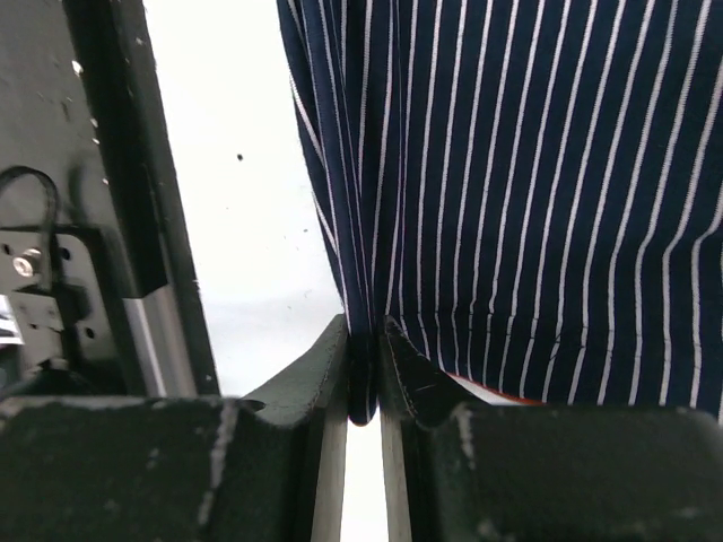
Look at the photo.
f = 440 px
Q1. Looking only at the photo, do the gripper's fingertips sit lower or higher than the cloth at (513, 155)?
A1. Lower

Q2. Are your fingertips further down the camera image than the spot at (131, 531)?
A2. No

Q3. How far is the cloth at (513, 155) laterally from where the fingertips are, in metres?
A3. Right: 0.045 m

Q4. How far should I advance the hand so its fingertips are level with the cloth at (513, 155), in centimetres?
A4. 2.9 cm

